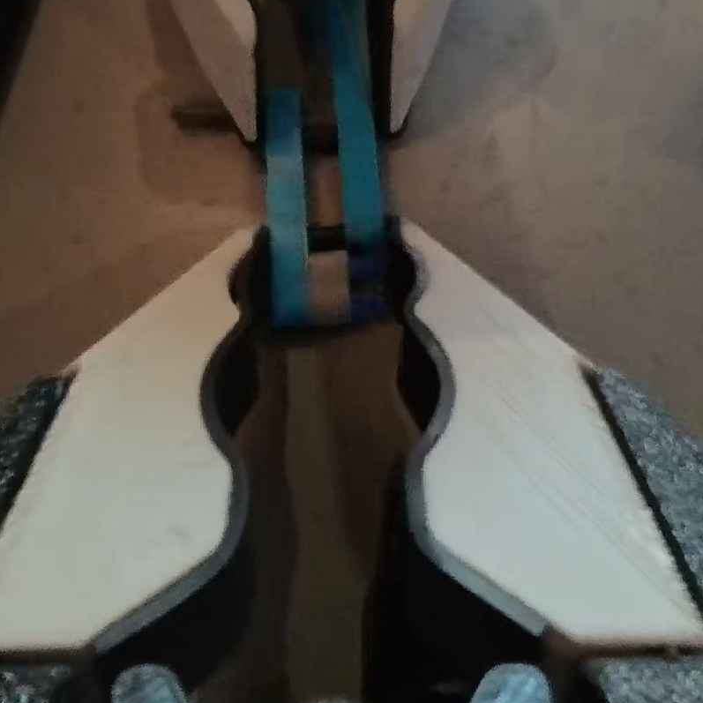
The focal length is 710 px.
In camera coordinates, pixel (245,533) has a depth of 0.075 meters.
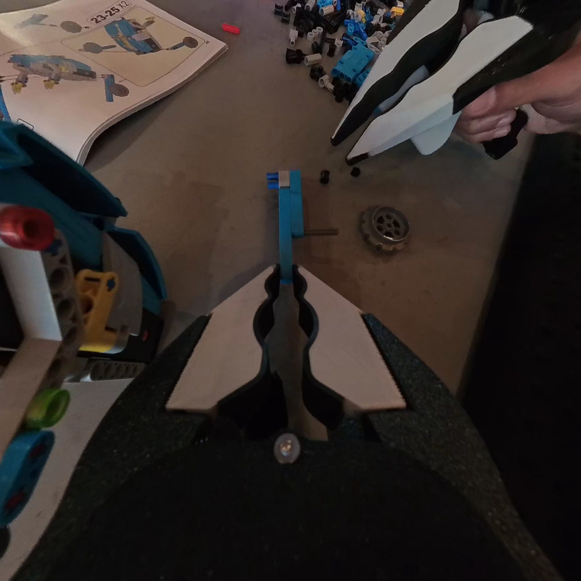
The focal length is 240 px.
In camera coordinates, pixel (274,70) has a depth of 0.232 meters.
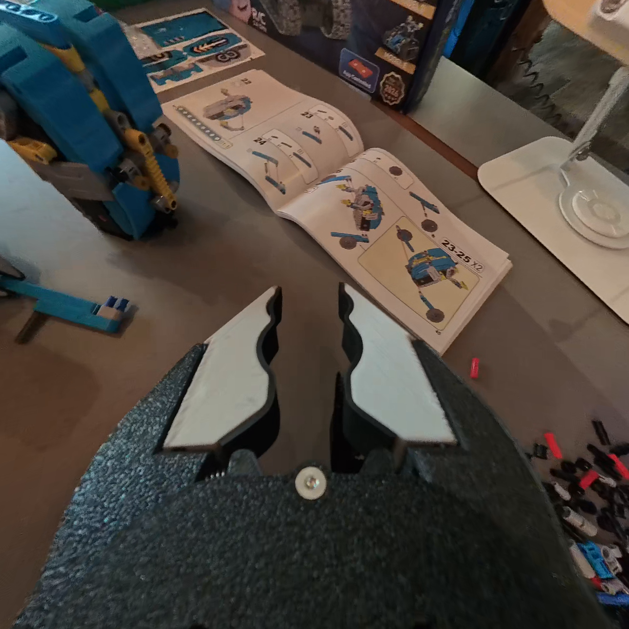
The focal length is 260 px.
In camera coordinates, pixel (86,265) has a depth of 0.200 meters.
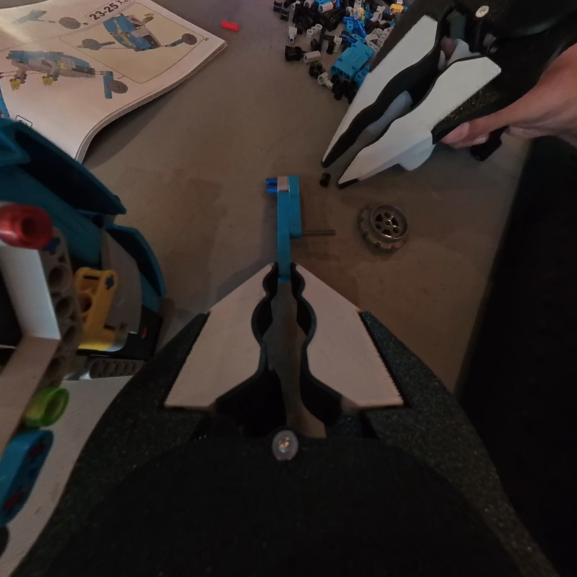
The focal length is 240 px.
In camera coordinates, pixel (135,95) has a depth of 0.181 meters.
